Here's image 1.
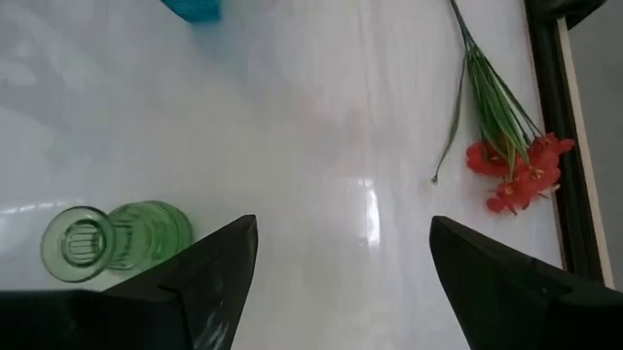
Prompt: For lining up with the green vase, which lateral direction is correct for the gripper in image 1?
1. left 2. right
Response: 1.

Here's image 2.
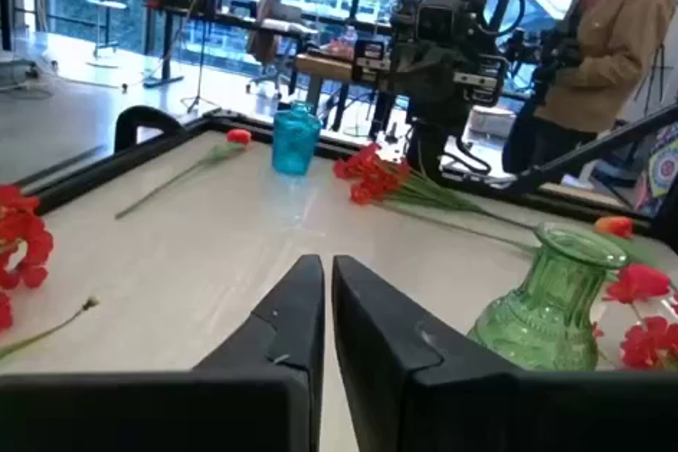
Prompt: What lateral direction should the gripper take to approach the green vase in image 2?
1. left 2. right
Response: 2.

